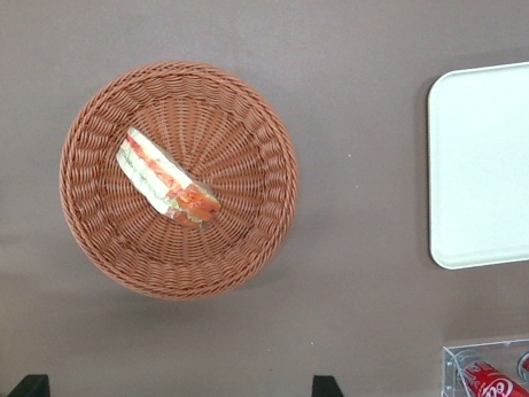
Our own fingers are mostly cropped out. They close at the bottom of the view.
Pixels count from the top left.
Q1. sideways offset the round reddish-brown wicker basket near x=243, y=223 vs gripper
In millimeters, please.
A1. 50 millimeters right

Q2. Compute the distance along the gripper's forward axis from the finger tips to the round reddish-brown wicker basket. In millimeters, please.
A2. 446 millimeters

